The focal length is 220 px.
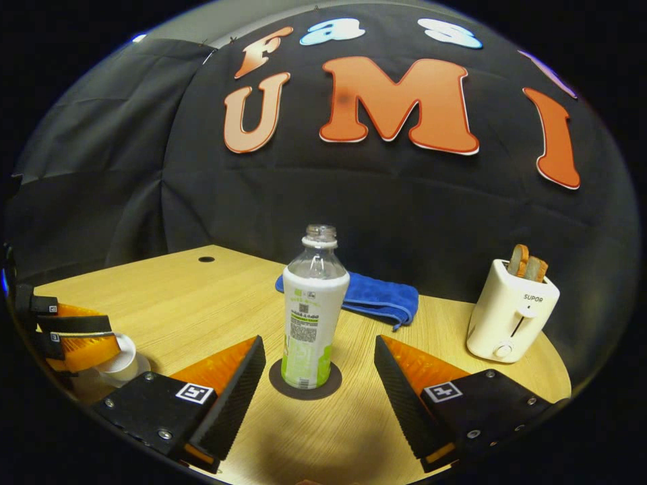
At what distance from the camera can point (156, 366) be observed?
17.6 centimetres

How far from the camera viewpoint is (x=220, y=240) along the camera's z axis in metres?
0.681

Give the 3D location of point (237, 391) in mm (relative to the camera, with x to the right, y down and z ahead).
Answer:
(-42, 83, 75)

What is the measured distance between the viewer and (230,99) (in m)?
0.500

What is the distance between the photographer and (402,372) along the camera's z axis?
0.089 m

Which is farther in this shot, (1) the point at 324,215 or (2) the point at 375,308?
(1) the point at 324,215

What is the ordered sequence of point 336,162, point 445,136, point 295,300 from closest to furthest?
point 295,300
point 445,136
point 336,162

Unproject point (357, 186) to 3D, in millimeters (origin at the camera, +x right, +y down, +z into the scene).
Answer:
(74, -138, 448)

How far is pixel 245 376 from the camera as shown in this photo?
0.090 meters

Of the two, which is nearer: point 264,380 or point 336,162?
point 264,380

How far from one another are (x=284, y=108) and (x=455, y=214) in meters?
0.504

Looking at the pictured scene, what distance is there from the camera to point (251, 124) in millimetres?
510

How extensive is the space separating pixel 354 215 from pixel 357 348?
0.311m

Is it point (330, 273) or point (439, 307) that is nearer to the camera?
point (330, 273)

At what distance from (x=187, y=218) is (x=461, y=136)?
0.877m

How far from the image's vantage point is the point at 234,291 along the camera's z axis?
0.420 meters

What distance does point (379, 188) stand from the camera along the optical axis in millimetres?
429

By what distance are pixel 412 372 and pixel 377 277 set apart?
412 mm

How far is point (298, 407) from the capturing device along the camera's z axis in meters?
0.165

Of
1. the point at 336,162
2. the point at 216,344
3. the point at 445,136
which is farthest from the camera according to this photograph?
the point at 336,162

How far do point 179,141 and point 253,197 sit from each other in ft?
1.467

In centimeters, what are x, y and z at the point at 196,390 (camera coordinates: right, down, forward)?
(-5.4, 7.2, 5.9)

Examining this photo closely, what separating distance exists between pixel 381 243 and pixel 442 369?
0.392 meters
